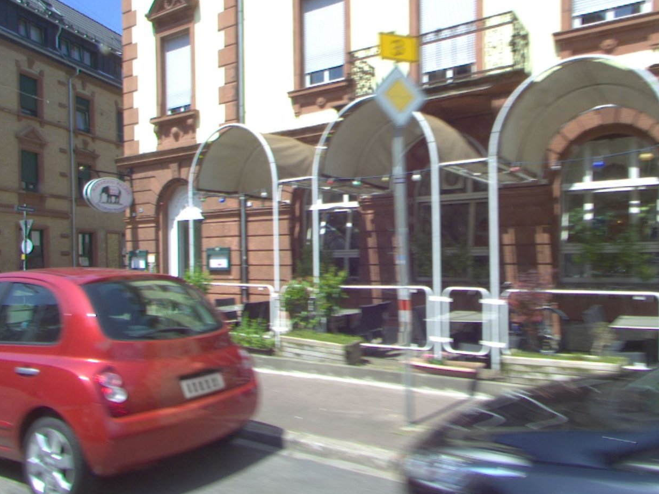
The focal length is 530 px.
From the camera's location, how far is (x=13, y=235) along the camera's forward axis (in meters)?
24.6

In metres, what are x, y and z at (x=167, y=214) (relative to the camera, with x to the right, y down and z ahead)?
(-4.09, -0.78, 13.78)

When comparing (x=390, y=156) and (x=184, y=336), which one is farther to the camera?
(x=390, y=156)

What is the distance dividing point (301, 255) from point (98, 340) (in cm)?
789

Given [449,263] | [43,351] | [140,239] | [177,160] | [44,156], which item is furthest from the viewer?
[44,156]

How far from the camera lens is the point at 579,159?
8.67m

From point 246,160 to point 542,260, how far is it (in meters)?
5.56

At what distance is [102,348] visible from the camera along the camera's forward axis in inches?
139

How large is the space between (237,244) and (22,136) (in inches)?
716

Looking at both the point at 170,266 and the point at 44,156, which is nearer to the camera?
the point at 170,266

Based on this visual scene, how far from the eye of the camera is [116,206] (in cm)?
1369

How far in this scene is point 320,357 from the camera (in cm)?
705

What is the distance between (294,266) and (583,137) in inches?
240

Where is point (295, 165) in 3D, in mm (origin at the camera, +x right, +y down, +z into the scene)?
(-545, -1275, 8661)

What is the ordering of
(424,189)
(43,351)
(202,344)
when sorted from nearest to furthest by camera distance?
1. (43,351)
2. (202,344)
3. (424,189)

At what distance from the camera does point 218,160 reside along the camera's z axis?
31.1 feet

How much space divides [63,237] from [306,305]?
2350 centimetres

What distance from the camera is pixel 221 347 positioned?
13.8 feet

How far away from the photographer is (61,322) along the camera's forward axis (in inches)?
171

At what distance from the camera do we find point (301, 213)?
448 inches

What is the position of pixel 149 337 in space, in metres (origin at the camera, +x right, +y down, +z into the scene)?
(-1.22, 0.60, 3.68)

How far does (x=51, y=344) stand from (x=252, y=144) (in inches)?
240

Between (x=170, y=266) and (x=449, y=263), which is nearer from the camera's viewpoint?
(x=449, y=263)
